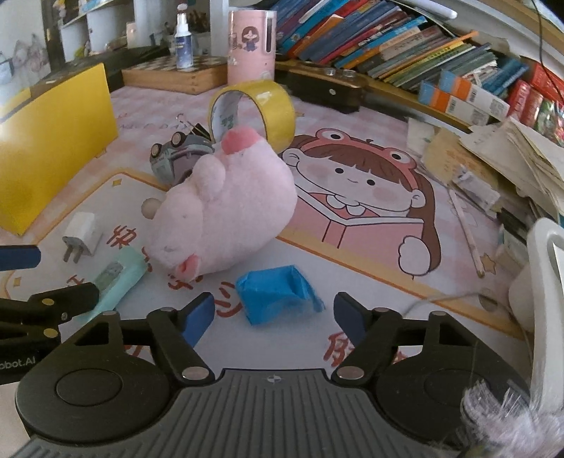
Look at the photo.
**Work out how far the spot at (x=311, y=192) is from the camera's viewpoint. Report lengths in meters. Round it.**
0.25

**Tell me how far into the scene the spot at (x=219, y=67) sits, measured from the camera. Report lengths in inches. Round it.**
17

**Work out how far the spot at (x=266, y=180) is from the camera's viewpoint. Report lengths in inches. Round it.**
6

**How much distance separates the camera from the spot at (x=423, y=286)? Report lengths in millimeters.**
180

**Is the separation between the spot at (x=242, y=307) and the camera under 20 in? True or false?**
true

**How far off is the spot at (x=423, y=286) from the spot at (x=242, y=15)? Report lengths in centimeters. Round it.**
43

